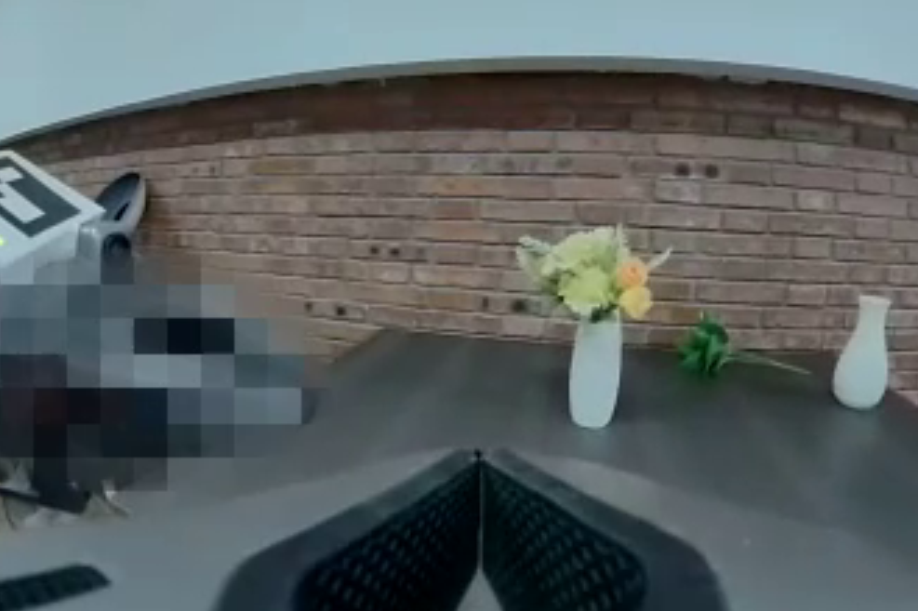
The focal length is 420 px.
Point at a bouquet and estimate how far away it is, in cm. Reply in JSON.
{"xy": [584, 274], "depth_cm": 58.3}
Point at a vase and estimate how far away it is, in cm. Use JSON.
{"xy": [858, 383], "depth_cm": 60.8}
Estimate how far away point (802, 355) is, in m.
0.90
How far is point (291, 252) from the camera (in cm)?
120.1
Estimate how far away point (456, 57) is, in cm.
91.0
